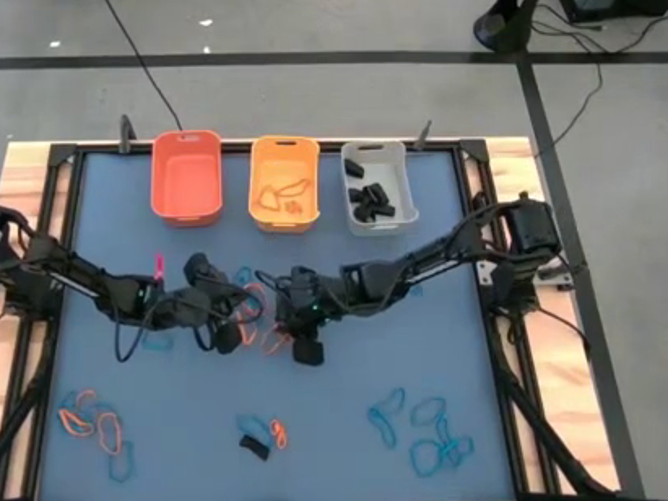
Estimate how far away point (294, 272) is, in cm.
98.4
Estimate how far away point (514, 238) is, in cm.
70.4
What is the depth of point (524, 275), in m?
0.823
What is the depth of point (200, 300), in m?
0.824
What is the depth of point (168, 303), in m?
0.793
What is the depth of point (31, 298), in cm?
89.3
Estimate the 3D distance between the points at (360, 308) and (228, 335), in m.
0.232
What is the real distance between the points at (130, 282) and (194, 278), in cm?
15.8
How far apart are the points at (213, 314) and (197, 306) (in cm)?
11.5
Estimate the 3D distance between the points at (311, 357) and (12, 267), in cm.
50.5
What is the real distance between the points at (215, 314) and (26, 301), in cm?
32.4
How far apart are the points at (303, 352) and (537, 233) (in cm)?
42.6
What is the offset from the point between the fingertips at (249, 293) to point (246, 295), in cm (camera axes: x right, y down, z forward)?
-0.6, 0.1, -1.4
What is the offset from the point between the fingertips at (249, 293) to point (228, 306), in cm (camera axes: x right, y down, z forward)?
-3.6, 1.5, -6.6
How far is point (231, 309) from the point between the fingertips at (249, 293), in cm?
8.0
